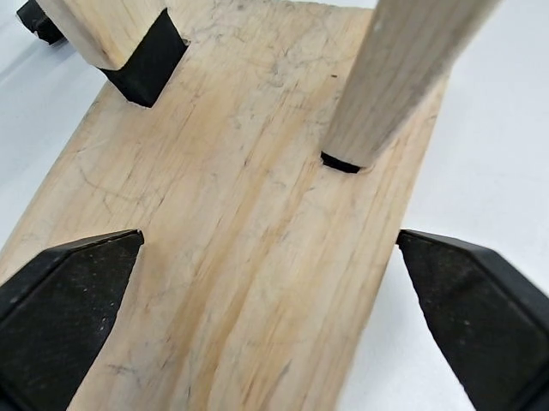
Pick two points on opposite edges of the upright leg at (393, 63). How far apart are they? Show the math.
Real size ≈ 2.0 cm
Opposite edges: (363, 42), (431, 90)
Size in the image = sqrt((431 - 363)^2 + (90 - 42)^2) = 83 px
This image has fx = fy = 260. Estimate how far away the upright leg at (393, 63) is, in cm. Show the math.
Distance from the camera = focal length * real size / size in the image = 260 * 2.0 / 83 = 6.3 cm
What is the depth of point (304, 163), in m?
0.101
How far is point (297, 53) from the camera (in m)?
0.118
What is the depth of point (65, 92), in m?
0.169
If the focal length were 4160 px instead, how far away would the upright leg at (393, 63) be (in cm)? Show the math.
Distance from the camera = focal length * real size / size in the image = 4160 * 2.0 / 83 = 100.2 cm
